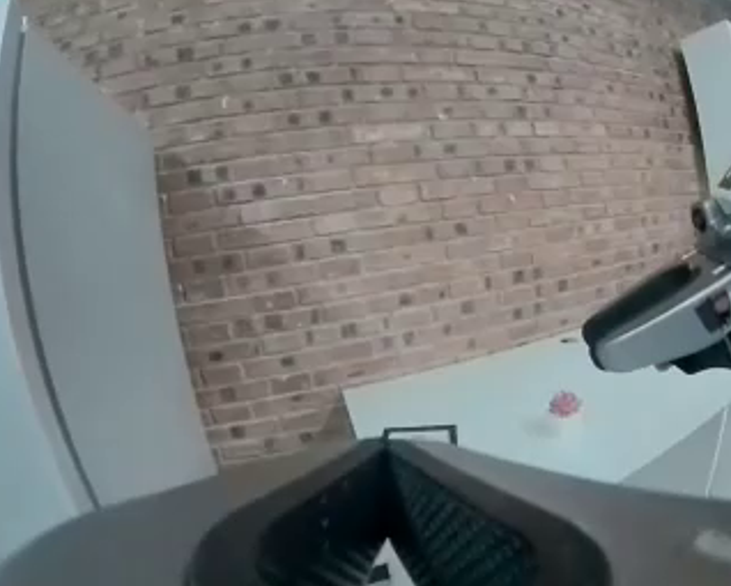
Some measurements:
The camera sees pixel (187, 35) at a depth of 74.9 cm.
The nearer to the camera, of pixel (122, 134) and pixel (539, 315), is pixel (122, 134).
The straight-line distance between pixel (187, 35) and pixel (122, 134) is 43.6 cm.
